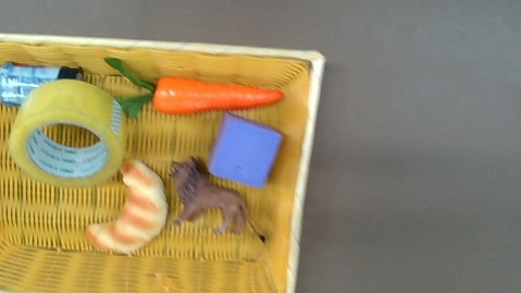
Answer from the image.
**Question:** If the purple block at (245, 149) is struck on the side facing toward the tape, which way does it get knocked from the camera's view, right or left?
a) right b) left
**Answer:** a

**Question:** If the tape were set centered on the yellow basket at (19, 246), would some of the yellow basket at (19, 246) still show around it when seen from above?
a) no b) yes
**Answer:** b

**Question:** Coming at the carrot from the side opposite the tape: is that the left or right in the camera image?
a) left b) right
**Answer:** b

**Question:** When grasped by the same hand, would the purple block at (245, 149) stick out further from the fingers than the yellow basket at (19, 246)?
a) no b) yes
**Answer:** a

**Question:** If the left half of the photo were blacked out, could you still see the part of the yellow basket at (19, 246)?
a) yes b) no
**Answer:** b

